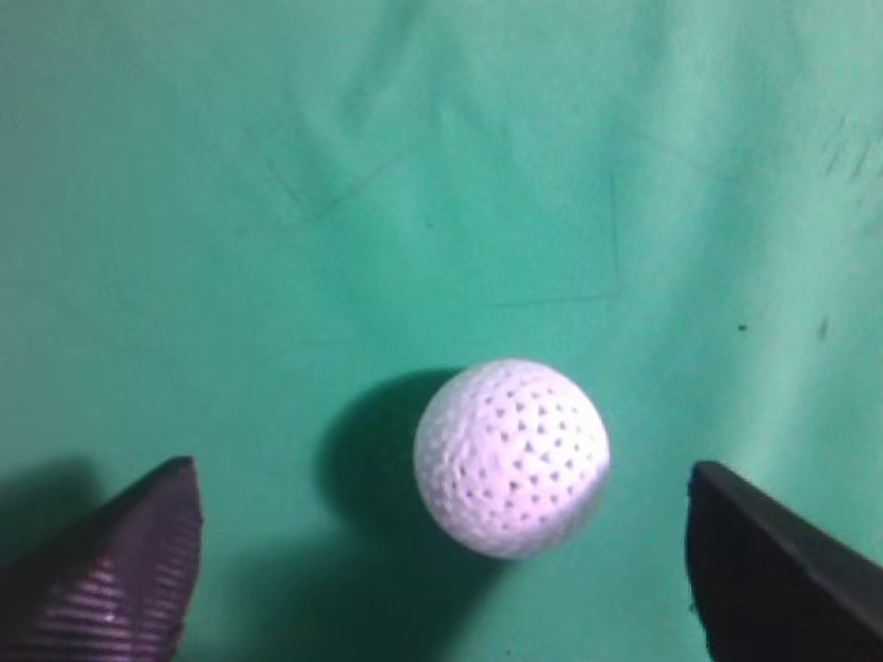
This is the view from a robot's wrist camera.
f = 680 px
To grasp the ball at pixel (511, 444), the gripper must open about 38 mm.
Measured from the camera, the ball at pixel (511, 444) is 123 mm away.
